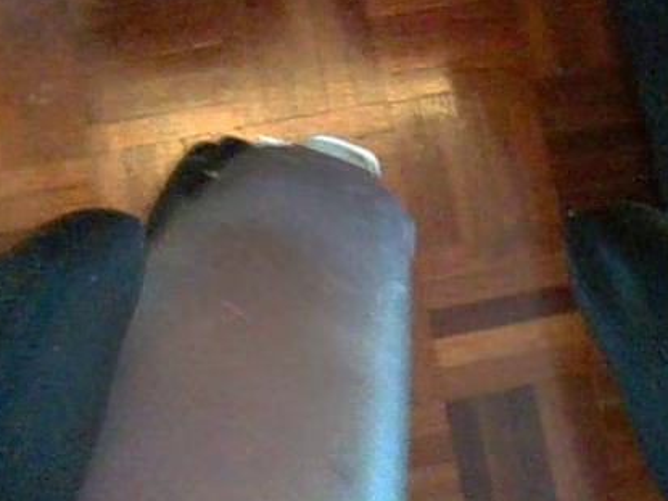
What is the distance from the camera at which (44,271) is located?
0.078 m

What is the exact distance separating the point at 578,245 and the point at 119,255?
6.8 centimetres

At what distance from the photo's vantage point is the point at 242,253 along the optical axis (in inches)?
5.61

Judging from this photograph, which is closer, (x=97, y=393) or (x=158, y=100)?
(x=97, y=393)

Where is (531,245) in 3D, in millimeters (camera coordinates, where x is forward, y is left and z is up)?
(610, -186, 5)

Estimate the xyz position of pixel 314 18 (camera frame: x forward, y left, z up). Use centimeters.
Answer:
(60.2, 1.8, 22.0)

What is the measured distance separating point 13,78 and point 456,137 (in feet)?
1.366

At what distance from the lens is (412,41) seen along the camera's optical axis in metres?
0.602

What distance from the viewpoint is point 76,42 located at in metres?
0.598

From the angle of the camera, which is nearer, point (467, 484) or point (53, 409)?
point (53, 409)

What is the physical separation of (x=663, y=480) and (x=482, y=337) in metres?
0.557

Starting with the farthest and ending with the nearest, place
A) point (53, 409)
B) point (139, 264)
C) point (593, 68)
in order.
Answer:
point (593, 68) > point (139, 264) > point (53, 409)

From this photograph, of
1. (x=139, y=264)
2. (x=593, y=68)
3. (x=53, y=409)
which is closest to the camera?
(x=53, y=409)

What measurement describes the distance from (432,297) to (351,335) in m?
0.496

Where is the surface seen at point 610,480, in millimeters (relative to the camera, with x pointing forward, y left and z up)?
(629, -261, -216)

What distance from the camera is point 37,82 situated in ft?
1.966

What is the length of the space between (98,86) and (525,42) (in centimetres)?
40.2

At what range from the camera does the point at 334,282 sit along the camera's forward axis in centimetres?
14.4

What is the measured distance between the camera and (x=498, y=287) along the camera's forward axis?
616 millimetres

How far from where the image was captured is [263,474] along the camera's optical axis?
100mm

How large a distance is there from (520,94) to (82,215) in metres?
0.565

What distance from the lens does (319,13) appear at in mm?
602
